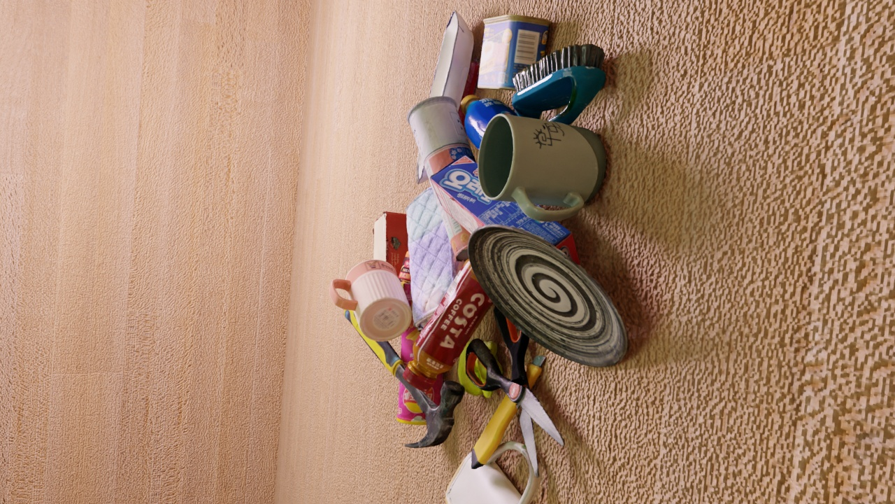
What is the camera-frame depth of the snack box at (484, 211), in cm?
70.4
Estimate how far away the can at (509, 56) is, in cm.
77.7
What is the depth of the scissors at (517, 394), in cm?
71.6
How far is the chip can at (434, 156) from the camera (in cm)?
84.3
